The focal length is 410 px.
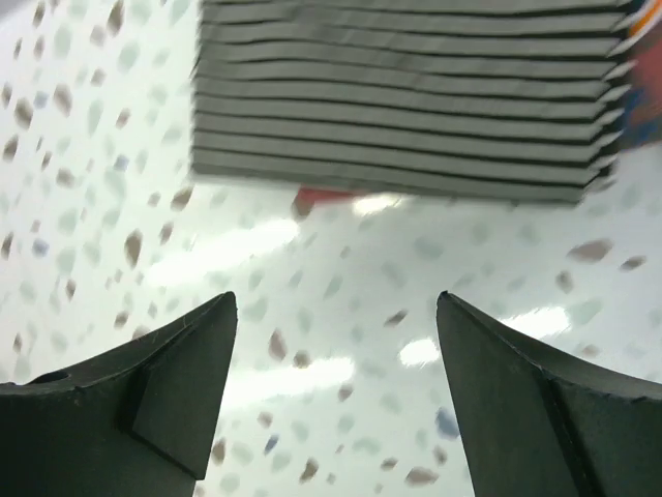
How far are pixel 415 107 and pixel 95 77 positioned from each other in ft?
0.769

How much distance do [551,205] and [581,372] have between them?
0.182 metres

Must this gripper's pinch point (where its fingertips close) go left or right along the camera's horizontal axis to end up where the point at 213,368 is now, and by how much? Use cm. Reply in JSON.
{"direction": "left", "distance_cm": 3.6}

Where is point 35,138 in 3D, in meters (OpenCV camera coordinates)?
(-0.238, -0.091, 0.315)

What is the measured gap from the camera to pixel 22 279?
1.111 ft

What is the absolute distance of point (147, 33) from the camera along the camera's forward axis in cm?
27.9

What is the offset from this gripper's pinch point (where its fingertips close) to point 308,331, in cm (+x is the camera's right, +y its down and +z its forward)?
(-2.0, 3.5, 13.3)

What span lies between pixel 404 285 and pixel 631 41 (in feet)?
0.575

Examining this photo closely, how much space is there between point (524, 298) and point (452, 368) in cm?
13.9

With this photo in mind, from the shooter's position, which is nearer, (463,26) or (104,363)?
(104,363)

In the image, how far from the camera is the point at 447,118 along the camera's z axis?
0.232m

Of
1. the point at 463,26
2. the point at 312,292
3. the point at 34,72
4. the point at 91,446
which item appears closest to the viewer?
the point at 91,446

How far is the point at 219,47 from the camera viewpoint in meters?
0.265

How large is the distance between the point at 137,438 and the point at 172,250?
241mm

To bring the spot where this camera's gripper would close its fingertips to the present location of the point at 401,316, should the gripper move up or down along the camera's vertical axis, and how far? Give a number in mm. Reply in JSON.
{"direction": "down", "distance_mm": 22}

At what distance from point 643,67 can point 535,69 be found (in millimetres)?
51

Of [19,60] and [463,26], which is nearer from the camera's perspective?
[463,26]

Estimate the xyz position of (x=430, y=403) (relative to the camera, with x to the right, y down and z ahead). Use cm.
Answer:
(6.1, 9.8, 26.9)

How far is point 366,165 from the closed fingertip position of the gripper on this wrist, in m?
0.126

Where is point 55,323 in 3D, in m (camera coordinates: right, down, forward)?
(-0.238, 0.057, 0.337)

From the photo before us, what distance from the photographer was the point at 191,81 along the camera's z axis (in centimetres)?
27.7

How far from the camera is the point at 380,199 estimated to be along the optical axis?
257 millimetres

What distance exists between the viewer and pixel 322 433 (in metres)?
0.291

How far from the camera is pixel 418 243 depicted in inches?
10.06

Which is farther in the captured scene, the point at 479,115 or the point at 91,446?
the point at 479,115

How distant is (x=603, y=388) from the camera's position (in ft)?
0.207

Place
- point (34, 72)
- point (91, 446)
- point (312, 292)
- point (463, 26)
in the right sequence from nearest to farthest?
point (91, 446) < point (463, 26) < point (312, 292) < point (34, 72)
